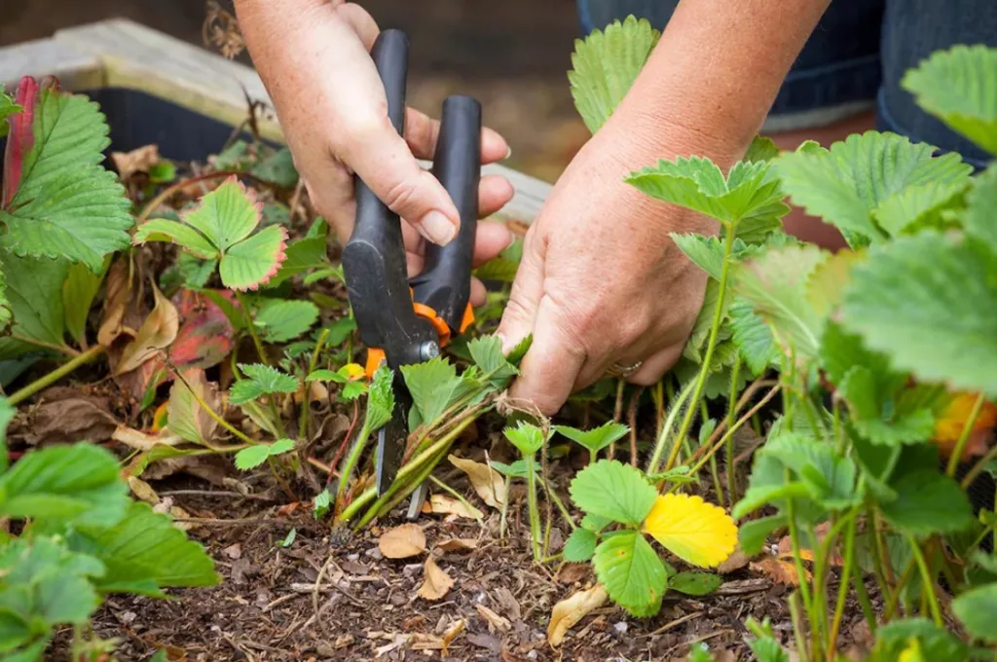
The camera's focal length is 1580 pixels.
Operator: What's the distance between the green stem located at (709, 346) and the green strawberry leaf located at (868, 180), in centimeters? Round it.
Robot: 11cm.
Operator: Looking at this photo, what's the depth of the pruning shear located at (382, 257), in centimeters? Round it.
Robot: 66cm.
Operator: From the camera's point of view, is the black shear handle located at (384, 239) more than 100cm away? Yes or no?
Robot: No.
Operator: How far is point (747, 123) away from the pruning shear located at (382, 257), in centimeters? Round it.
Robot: 17cm.
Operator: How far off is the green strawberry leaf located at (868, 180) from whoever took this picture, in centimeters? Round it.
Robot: 55cm.
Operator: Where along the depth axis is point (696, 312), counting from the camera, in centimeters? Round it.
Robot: 71cm.
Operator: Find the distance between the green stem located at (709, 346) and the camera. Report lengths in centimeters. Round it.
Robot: 63cm.
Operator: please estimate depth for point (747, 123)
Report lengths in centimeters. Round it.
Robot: 68cm.
